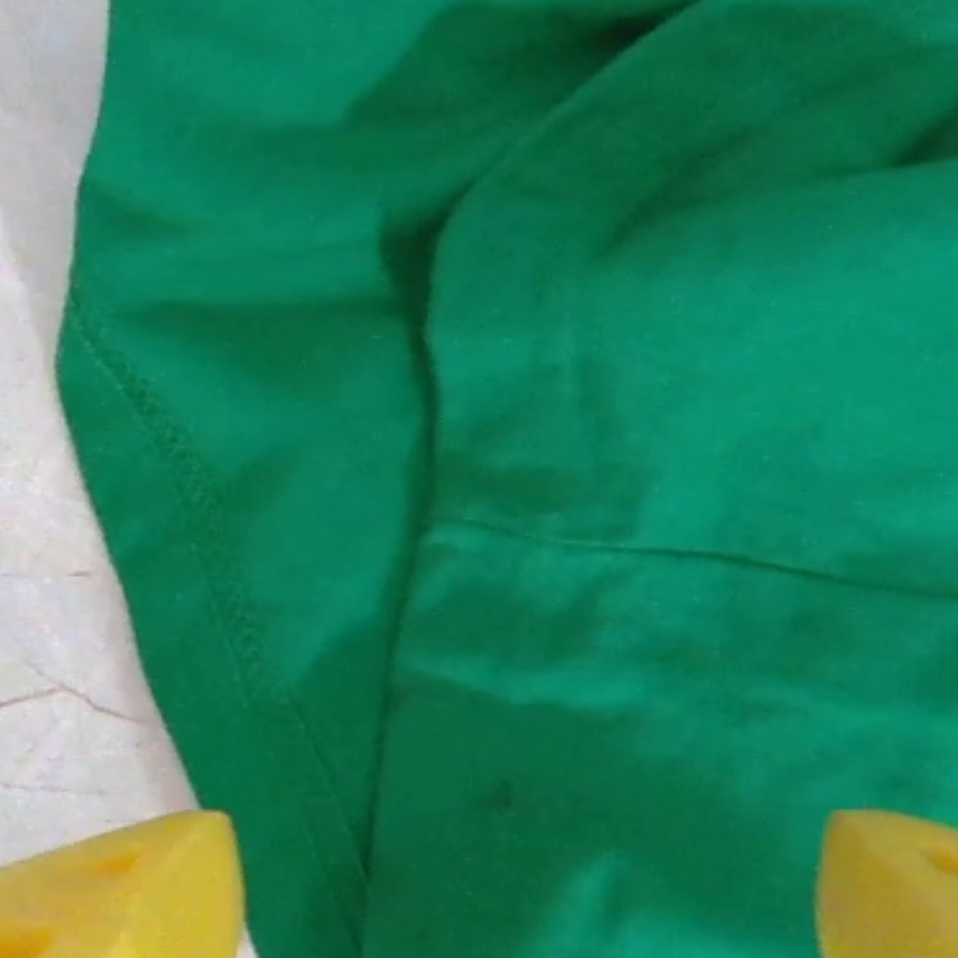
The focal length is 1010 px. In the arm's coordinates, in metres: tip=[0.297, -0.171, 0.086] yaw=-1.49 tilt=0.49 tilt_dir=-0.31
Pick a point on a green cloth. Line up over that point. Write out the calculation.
Green cloth: at (708, 359)
Where the gripper would land: (445, 712)
Gap right in the picture ~ 0.037 m
Gap up in the picture ~ 0.053 m
Picture right, in the arm's axes = (cos(yaw), sin(yaw)) = (cos(-1.49), sin(-1.49)) = (0.081, -0.997)
Picture up, in the arm's axes = (-sin(yaw), cos(yaw)) = (0.997, 0.081)
Move = gap right * picture right + gap up * picture up = 0.037 * (0.081, -0.997) + 0.053 * (0.997, 0.081) = (0.056, -0.033) m
Goal = tip + move = (0.297, -0.171) + (0.056, -0.033) = (0.353, -0.204) m
Length of the move = sqrt(0.056**2 + (-0.033)**2) = 0.065 m
Already lined up (within 0.02 m)? 0.065 >= 0.02, so no
